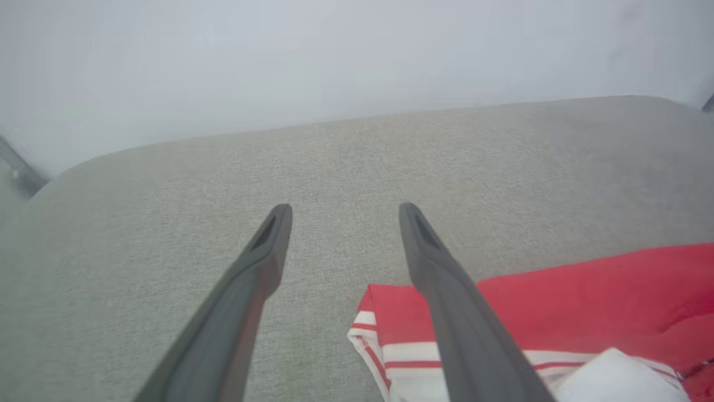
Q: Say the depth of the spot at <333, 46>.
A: 0.53 meters
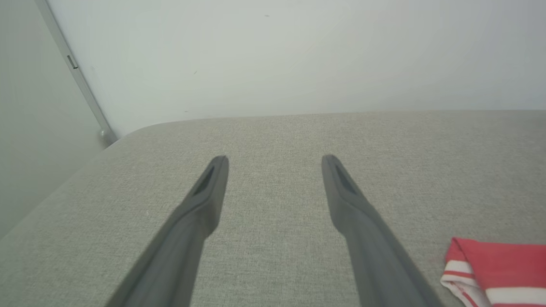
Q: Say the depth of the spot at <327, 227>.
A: 0.22 meters
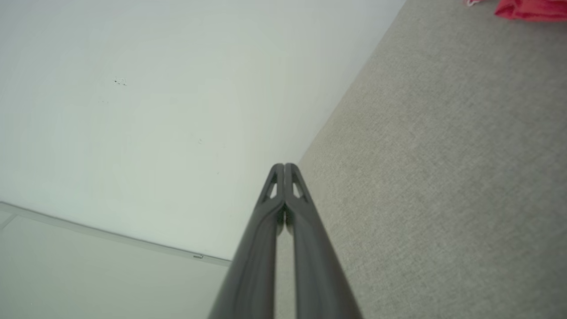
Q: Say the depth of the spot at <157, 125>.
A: 0.67 meters
